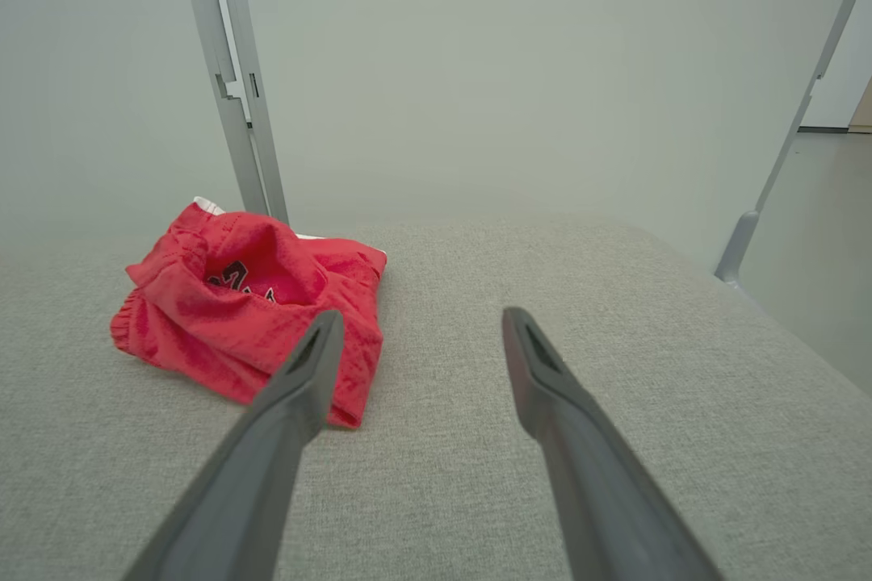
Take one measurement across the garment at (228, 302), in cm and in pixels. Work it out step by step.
Real span ≈ 14.5 cm
Endpoints: (128, 274), (381, 345)
Span in the image = √((381 - 128)² + (345 - 274)²) = 263 px
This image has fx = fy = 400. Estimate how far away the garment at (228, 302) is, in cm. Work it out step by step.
Depth = focal length × real span / span in the image = 400 × 14.5 / 263 = 22.1 cm
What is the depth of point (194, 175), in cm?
70.3
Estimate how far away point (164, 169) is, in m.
0.69
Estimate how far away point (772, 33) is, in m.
0.63
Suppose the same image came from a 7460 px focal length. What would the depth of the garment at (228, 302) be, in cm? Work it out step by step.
Depth = focal length × real span / span in the image = 7460 × 14.5 / 263 = 411.3 cm
